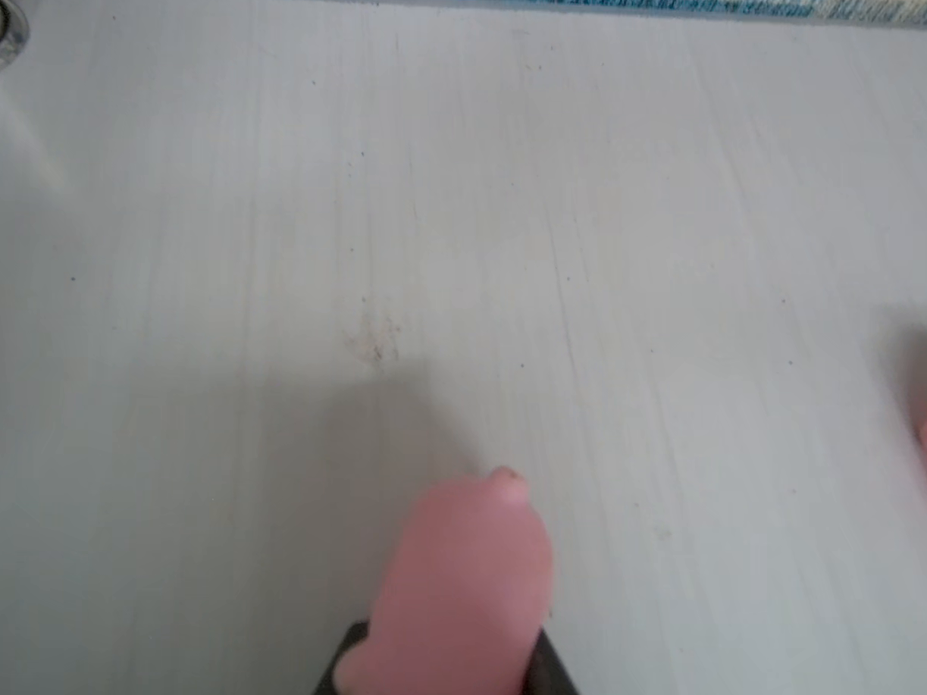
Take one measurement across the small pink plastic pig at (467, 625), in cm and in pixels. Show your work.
Actual size ≈ 2.7 cm
Edges: (370, 619), (539, 631)
Size in pixels = √((539 - 370)² + (631 - 619)²) = 169 px
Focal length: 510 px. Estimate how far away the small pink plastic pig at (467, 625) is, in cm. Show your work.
Depth = focal length · actual size / size in pixels = 510 · 2.7 / 169 = 8.1 cm
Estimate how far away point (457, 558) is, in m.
0.08
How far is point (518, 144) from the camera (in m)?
0.15
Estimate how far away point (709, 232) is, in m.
0.15
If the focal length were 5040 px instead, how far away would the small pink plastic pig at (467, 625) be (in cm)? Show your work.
Depth = focal length · actual size / size in pixels = 5040 · 2.7 / 169 = 80.5 cm
